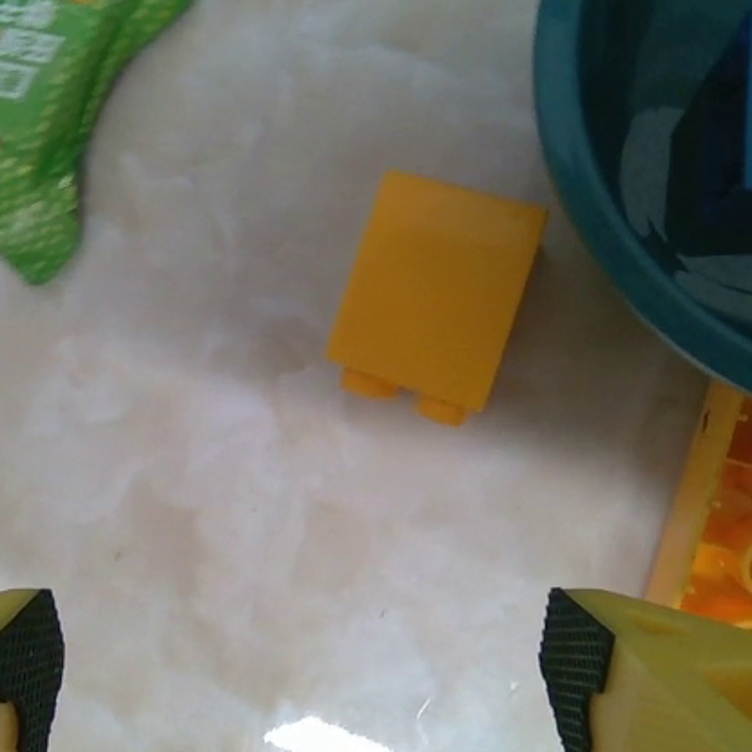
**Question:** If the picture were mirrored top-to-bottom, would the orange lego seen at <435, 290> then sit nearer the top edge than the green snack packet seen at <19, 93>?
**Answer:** yes

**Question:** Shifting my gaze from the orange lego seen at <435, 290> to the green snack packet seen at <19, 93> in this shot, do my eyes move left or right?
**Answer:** left

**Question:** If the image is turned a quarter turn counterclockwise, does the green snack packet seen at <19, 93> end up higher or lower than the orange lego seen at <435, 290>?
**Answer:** lower

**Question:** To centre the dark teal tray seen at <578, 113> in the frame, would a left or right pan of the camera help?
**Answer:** right

